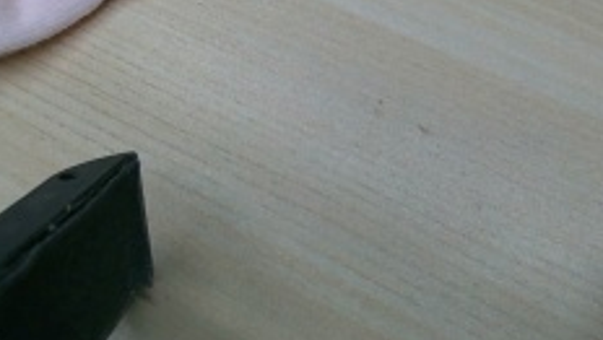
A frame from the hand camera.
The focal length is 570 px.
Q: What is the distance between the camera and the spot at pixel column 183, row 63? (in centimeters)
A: The spot at pixel column 183, row 63 sits about 12.0 centimeters away.
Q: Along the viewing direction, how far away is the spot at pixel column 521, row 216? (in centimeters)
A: The depth is 9.9 centimeters.
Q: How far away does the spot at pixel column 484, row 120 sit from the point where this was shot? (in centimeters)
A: Around 10.7 centimeters.
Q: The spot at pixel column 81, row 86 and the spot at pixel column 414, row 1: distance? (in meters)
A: I'd say 0.072 meters.
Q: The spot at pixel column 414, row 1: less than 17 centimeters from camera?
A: Yes
